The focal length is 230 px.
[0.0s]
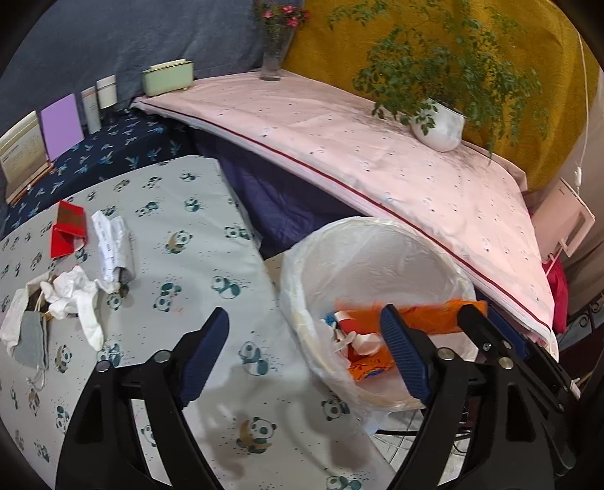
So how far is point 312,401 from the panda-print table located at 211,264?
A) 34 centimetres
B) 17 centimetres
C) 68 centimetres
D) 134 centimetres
B
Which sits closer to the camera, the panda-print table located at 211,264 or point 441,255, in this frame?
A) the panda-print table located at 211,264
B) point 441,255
A
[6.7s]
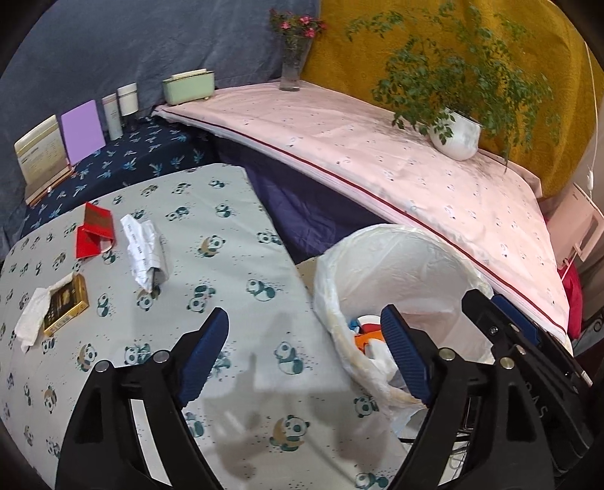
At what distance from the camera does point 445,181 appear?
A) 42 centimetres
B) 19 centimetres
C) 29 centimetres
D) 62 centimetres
A
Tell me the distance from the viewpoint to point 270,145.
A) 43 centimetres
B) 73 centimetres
A
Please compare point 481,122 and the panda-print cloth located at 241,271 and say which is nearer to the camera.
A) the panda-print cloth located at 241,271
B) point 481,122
A
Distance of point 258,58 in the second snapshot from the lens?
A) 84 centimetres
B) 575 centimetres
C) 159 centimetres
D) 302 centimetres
A
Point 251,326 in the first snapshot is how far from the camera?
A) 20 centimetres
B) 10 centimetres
A
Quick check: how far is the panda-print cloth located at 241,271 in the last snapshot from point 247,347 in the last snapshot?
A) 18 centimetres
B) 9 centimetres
B
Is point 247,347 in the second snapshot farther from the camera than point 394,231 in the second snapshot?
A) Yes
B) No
B
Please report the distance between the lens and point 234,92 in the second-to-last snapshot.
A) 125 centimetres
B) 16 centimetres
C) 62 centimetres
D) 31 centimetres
C
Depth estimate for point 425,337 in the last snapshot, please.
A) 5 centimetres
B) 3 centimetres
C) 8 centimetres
C
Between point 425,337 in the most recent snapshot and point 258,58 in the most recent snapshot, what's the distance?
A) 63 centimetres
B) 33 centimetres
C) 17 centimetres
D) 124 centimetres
D
